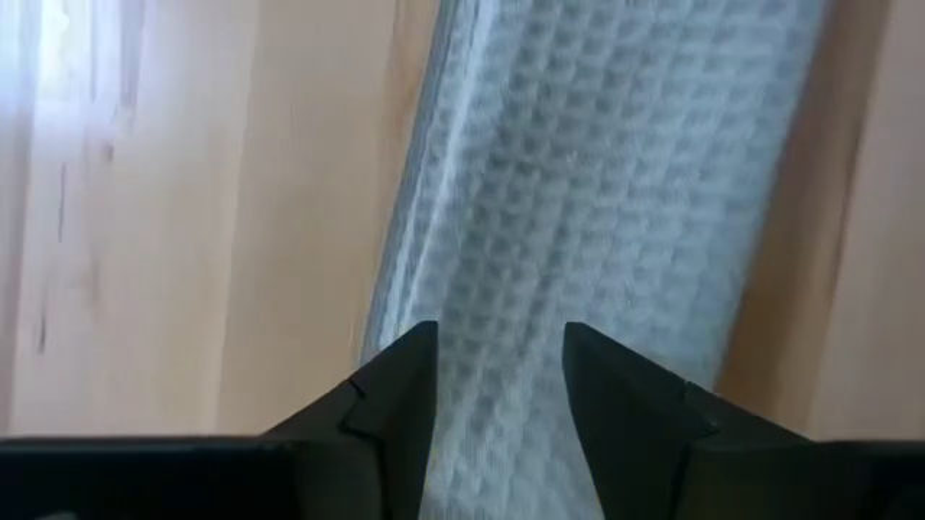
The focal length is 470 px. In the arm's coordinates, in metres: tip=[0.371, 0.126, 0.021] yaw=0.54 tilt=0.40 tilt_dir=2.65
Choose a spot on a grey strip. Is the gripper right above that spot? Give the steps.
Grey strip: pixel (500, 376)
Going straight down, the gripper lands at: (518, 332)
Error right in the picture: about -0.005 m
Error up in the picture: about -0.012 m
Picture right, in the arm's axes = (cos(yaw), sin(yaw)) = (cos(0.54), sin(0.54)) = (0.858, 0.514)
Picture up, in the arm's axes = (-sin(yaw), cos(yaw)) = (-0.514, 0.858)
Move = error right * picture right + error up * picture up = -0.005 * (0.858, 0.514) + (-0.012) * (-0.514, 0.858) = (0.002, -0.013) m
Target = tip + move = (0.371, 0.126) + (0.002, -0.013) = (0.373, 0.113) m
Length of the move = sqrt(0.002^2 + (-0.013)^2) = 0.013 m
Lined up (within 0.02 m)? 0.013 < 0.02, so yes
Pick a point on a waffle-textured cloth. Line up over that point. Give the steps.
Waffle-textured cloth: pixel (577, 204)
Going straight down, the gripper lands at: (518, 332)
Error right in the picture: about 0.016 m
Error up in the picture: about 0.035 m
Picture right, in the arm's axes = (cos(yaw), sin(yaw)) = (cos(0.54), sin(0.54)) = (0.858, 0.514)
Picture up, in the arm's axes = (-sin(yaw), cos(yaw)) = (-0.514, 0.858)
Move = error right * picture right + error up * picture up = 0.016 * (0.858, 0.514) + 0.035 * (-0.514, 0.858) = (-0.004, 0.038) m
Target = tip + move = (0.371, 0.126) + (-0.004, 0.038) = (0.367, 0.164) m
Length of the move = sqrt((-0.004)^2 + 0.038^2) = 0.038 m
Lined up already (within 0.02 m)? 0.038 >= 0.02, so no
